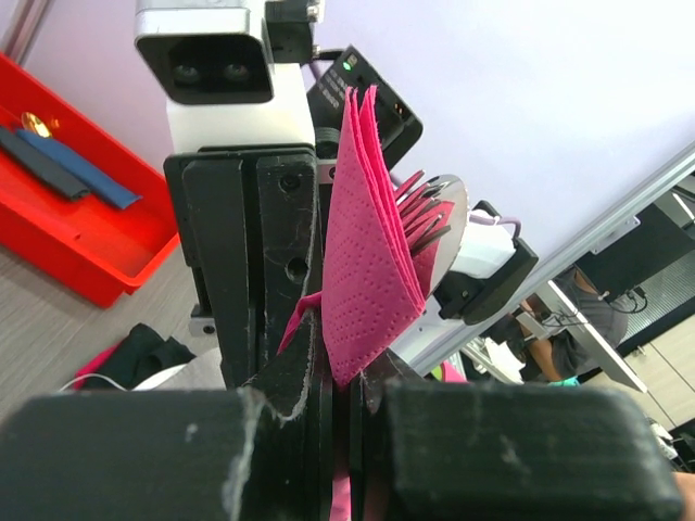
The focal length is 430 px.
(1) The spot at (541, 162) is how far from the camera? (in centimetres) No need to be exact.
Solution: 80 centimetres
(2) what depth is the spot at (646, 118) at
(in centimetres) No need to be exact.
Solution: 75 centimetres
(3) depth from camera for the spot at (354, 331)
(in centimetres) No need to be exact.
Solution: 10 centimetres
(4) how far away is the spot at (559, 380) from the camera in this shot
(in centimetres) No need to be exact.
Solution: 159 centimetres
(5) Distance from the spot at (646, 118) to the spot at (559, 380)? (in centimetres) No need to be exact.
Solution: 112 centimetres
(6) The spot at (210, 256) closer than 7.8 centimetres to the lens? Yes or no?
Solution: No
